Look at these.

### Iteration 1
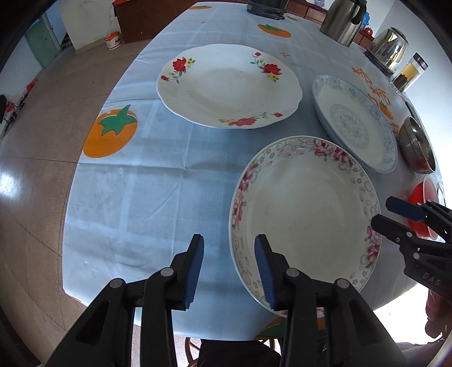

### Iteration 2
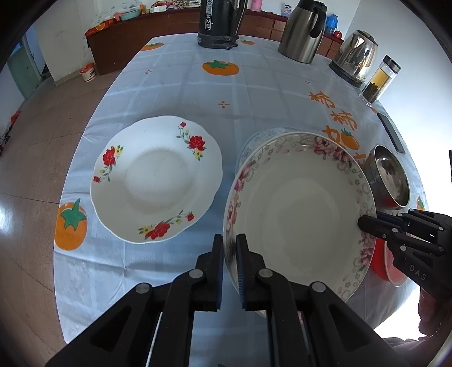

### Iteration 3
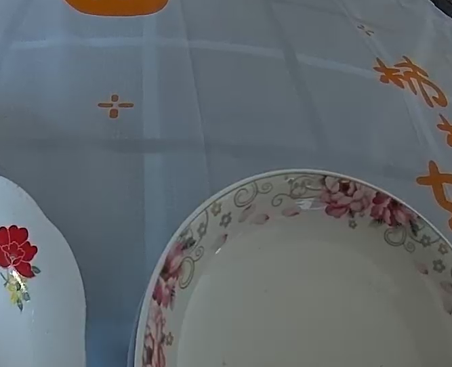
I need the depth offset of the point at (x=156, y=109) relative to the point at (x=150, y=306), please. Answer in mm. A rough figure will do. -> 124 millimeters.
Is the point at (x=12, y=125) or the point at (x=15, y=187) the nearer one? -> The point at (x=15, y=187).
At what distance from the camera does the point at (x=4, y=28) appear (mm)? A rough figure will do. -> 288 millimeters.
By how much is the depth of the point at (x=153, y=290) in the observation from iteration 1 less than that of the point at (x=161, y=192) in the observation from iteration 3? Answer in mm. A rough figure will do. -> 148 millimeters.
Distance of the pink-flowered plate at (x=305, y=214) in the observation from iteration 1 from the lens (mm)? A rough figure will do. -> 165 millimeters.
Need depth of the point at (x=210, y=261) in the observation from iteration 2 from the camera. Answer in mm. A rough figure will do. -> 92 millimeters.
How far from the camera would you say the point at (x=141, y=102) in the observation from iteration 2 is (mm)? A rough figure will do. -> 278 millimeters.
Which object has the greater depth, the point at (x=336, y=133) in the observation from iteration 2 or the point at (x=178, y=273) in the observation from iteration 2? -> The point at (x=336, y=133) in the observation from iteration 2.
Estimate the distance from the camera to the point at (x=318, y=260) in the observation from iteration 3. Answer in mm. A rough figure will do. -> 181 millimeters.
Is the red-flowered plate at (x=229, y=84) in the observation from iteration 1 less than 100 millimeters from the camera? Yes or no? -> No.
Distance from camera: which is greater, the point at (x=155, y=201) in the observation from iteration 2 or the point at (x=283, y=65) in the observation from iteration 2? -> The point at (x=283, y=65) in the observation from iteration 2.
